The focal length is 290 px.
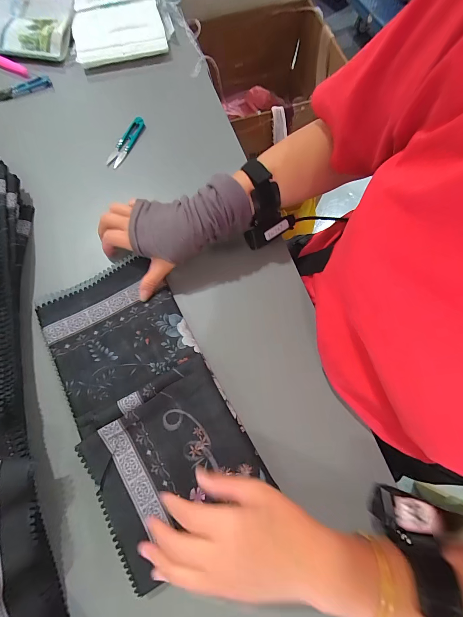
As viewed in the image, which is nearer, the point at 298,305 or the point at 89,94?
the point at 298,305

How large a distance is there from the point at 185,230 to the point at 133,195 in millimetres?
462

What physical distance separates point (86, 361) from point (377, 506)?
0.36 meters

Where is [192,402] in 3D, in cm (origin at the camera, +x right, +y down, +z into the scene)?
(-4.8, 11.6, 35.1)

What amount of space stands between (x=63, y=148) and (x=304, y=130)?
50.2 cm

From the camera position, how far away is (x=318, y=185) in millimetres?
388

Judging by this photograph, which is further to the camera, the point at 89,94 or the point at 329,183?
the point at 89,94

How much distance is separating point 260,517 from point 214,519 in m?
0.04

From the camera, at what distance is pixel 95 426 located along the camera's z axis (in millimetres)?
333

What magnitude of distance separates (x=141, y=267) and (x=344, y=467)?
36.2cm

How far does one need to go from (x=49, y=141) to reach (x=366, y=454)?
763mm

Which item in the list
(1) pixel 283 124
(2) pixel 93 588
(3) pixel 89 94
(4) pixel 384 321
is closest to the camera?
(4) pixel 384 321

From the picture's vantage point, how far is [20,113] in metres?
0.51

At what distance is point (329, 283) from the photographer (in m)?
0.32

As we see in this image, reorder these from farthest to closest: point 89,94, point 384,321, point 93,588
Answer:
1. point 89,94
2. point 93,588
3. point 384,321

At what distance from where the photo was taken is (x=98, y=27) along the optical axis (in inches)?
19.89

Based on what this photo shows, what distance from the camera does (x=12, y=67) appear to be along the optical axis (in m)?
0.48

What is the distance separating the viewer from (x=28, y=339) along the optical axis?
1.200 ft

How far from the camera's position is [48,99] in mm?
497

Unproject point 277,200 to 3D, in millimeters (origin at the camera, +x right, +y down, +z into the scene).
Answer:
(60, -142, 373)

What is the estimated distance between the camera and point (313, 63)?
3.250 ft

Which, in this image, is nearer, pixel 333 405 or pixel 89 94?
pixel 333 405

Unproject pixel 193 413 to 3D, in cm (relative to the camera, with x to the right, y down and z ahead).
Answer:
(-4.7, 12.8, 35.0)
